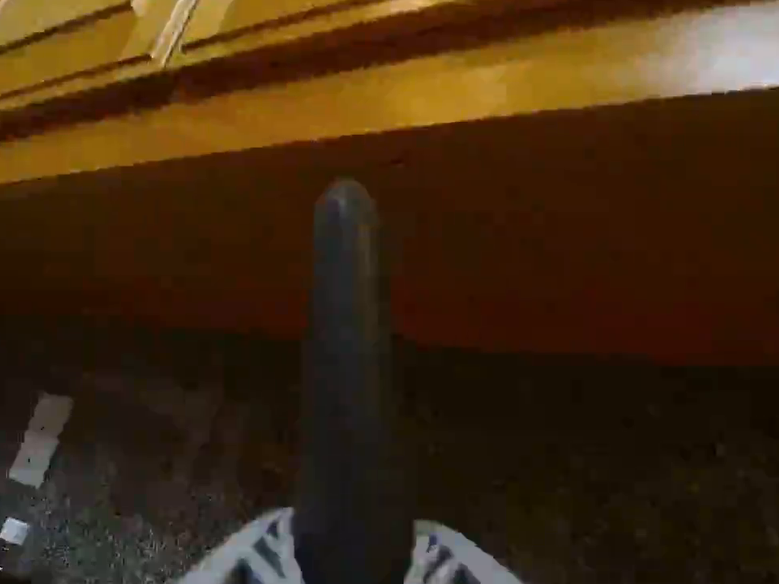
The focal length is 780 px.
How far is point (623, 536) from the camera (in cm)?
50.5
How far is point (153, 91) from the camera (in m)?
0.528
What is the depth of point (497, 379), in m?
0.612
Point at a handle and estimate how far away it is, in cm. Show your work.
Position in the image: (354, 517)
Edge pixels: (294, 523), (412, 523)
Size in the image = 412 - 294 = 118 px
Real size ≈ 1.8 cm
Distance = focal length · real size / size in the image = 780 · 1.8 / 118 = 11.9 cm
